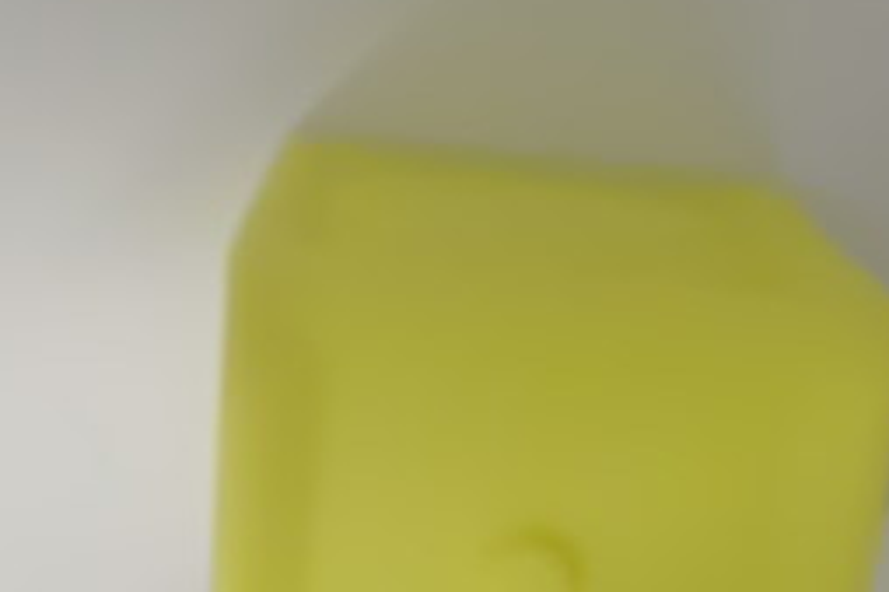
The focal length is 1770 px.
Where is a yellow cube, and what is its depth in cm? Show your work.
Pixel: (561, 422)
Edges: (223, 496), (871, 552)
Span in pixels = sqrt((871 - 223)**2 + (552 - 496)**2) = 650 px
Physical span ~ 5.4 cm
Distance = focal length * physical span / span in pixels = 1770 * 5.4 / 650 = 14.7 cm
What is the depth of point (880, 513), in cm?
14.6
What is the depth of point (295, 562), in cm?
14.6
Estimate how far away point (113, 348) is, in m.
0.196
